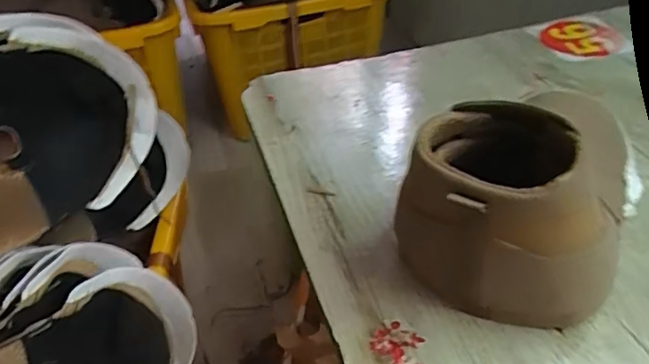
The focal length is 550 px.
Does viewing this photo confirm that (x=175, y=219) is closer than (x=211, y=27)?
Yes

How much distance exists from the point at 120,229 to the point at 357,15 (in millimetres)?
953

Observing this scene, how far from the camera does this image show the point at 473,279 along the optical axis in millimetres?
355

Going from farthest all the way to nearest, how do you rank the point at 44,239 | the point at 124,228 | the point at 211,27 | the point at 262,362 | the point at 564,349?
the point at 211,27, the point at 262,362, the point at 124,228, the point at 44,239, the point at 564,349

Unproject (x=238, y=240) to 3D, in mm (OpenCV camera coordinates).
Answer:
(-189, 128, 1202)

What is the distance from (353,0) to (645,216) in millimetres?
1048

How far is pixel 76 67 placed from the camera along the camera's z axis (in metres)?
0.50

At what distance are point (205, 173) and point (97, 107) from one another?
109.8 cm

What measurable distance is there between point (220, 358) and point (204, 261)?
0.936ft

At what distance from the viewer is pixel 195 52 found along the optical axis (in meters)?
2.39

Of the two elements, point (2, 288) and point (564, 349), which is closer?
point (564, 349)

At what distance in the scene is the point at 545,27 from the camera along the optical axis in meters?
0.75

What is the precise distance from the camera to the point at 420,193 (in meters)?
0.35

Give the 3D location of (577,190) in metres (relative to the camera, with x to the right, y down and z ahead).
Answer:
(0.140, 0.005, 0.302)

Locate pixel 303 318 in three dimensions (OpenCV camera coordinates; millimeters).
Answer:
(-32, 212, 847)

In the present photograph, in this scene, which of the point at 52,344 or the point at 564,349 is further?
the point at 52,344

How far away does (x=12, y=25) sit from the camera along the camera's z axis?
1.519 ft

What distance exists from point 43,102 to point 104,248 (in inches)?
5.66

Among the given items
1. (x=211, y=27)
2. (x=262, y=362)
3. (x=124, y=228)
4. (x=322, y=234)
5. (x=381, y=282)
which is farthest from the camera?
(x=211, y=27)

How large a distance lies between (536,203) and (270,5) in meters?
1.12

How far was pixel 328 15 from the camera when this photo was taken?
1366 mm

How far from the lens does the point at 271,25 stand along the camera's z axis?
1.35m

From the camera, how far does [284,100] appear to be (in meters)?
0.60
